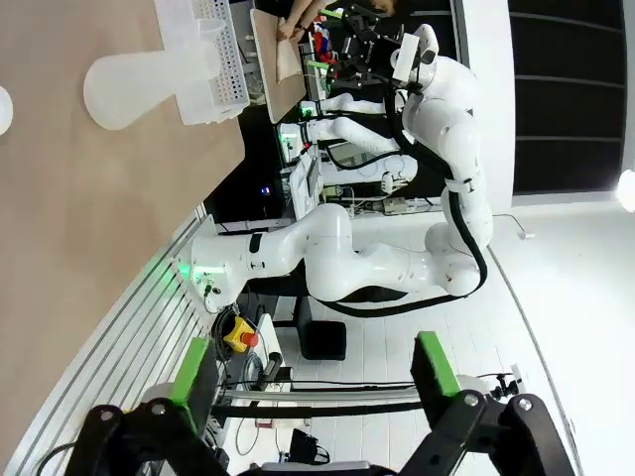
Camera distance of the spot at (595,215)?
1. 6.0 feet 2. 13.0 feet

2

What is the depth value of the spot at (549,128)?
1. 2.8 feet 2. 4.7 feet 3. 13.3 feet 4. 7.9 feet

3

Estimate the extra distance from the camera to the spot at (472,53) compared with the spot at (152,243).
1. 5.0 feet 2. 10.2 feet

2

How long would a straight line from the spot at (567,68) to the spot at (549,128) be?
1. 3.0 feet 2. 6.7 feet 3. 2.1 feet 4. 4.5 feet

1

